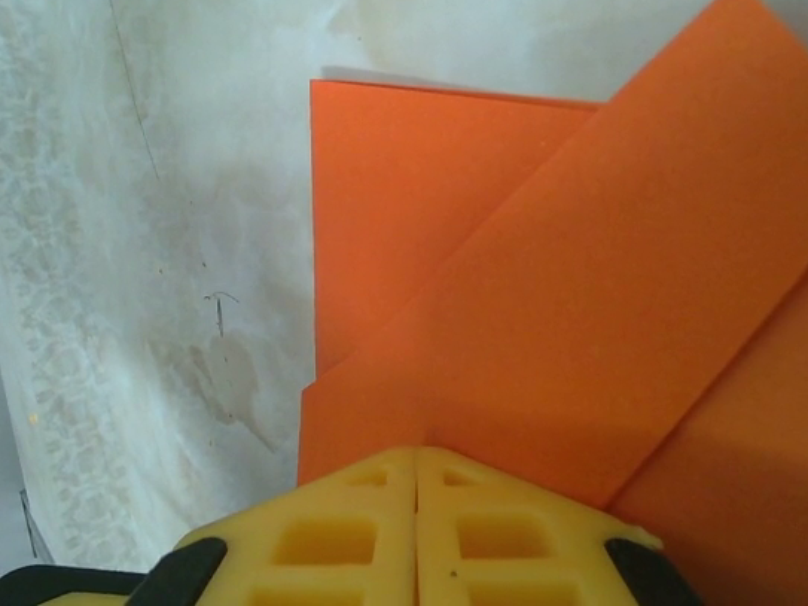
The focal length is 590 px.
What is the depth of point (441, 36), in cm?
7.8
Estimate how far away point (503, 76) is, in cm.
7.2
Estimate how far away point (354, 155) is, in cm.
9.3
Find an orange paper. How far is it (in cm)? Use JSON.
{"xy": [560, 344], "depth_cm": 7.1}
